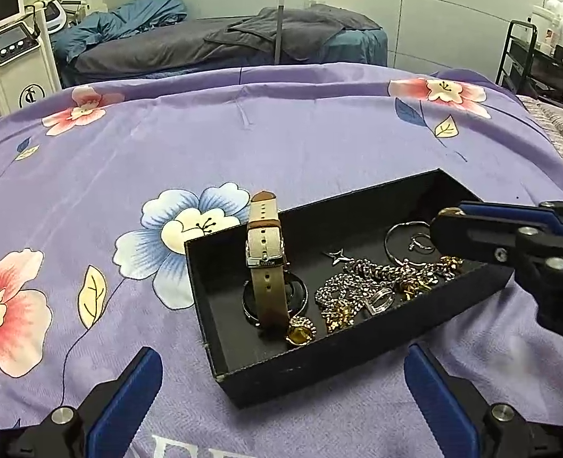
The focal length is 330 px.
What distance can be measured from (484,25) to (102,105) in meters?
1.361

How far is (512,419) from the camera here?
58 mm

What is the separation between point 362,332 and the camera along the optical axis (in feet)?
0.463

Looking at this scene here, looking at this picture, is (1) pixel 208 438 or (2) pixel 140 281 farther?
(2) pixel 140 281

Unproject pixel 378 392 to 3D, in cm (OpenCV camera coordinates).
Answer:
(5.1, 8.5, 15.0)

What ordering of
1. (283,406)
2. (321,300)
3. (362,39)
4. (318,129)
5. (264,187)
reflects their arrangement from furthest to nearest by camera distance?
(362,39) → (318,129) → (264,187) → (321,300) → (283,406)

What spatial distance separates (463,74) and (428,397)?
59.3 cm

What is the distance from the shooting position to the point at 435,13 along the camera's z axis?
1029mm

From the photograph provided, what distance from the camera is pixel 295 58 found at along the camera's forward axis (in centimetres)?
81.9

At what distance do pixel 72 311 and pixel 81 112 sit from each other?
0.470 meters

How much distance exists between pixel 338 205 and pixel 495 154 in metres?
0.239

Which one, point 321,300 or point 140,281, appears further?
point 140,281

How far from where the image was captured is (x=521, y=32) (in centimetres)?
75.0

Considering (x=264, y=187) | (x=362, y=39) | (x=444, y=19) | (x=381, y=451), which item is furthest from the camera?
(x=444, y=19)

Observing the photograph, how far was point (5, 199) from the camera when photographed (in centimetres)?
30.9

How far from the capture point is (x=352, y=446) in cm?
13.1

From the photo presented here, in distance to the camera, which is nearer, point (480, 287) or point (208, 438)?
point (208, 438)

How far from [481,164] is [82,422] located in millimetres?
367

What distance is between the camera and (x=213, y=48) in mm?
879

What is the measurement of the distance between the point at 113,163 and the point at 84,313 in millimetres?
218

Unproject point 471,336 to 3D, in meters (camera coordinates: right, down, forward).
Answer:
(0.114, 0.062, 0.164)

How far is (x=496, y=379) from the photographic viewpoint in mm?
140

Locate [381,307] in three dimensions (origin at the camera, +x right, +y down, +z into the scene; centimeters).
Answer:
(5.9, 4.6, 18.4)
